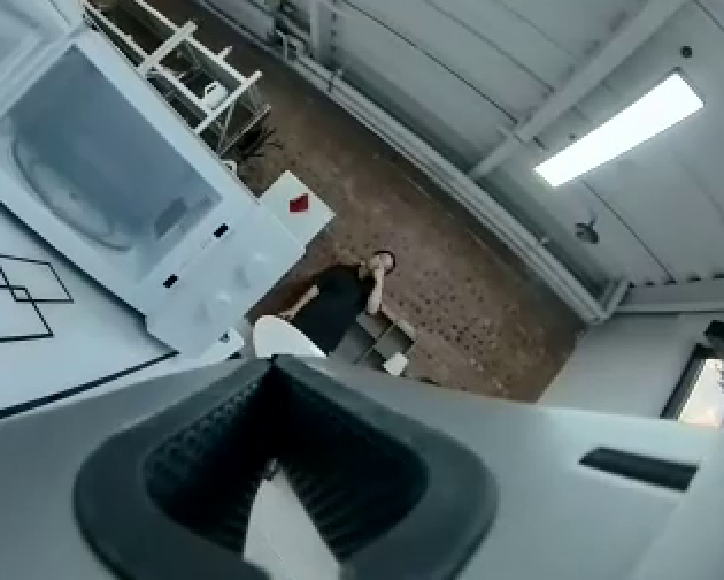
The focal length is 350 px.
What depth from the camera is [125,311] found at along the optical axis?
1.408ft

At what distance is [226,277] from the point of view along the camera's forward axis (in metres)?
0.456

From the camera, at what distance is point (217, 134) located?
2.772 metres

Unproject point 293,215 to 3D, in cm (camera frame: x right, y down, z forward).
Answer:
(-50.8, -55.4, 256.3)

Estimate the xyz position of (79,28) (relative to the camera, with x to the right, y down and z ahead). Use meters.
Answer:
(-0.296, -0.272, 0.221)

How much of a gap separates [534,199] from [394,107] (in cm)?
157.4

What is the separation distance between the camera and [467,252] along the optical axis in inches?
135.75

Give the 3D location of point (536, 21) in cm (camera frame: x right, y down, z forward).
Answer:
(109.3, -140.0, 159.6)

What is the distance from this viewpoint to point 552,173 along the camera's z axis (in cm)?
218.7

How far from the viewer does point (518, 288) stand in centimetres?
353.0

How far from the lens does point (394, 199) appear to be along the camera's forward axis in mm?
3333

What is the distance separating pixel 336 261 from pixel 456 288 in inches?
45.37

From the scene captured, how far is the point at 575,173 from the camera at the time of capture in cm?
204.2

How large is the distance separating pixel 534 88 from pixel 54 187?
8.582ft

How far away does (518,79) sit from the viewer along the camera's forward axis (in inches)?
81.50

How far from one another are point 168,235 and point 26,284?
0.722 feet

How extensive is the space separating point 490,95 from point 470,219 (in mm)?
1313

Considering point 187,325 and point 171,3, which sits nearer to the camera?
point 187,325

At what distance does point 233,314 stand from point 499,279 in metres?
3.375

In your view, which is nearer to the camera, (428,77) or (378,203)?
(428,77)
